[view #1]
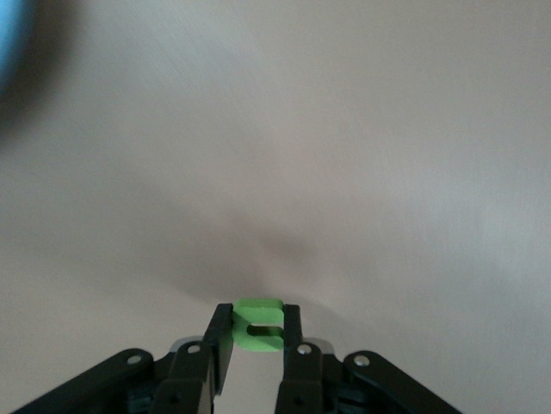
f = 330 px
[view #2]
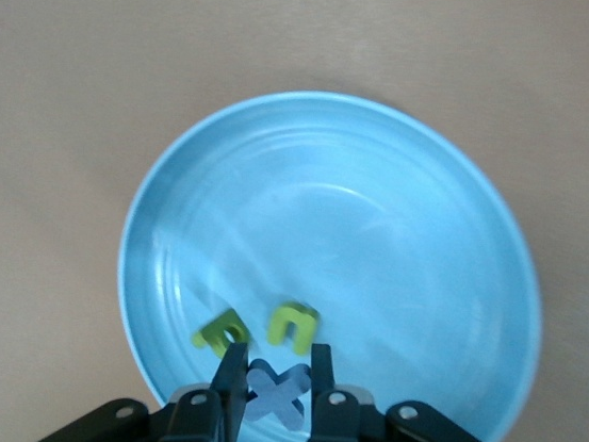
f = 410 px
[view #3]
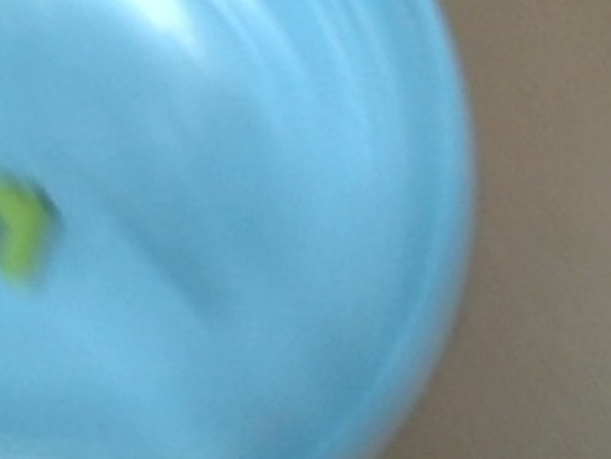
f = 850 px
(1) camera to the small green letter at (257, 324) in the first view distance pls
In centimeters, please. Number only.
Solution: 14.8
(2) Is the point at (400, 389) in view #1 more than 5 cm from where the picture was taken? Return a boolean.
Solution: True
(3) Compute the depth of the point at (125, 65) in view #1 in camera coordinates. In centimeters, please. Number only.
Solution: 16.4
